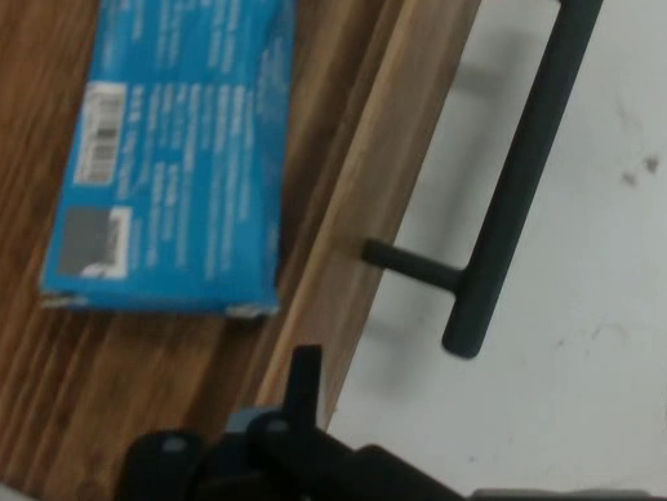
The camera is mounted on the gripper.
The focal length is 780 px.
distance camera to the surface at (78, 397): 24.3 centimeters
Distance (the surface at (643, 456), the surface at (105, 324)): 23.1 centimeters
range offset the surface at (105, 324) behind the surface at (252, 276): 4.0 centimeters
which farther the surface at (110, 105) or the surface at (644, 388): The surface at (644, 388)
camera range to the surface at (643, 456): 33.5 centimeters
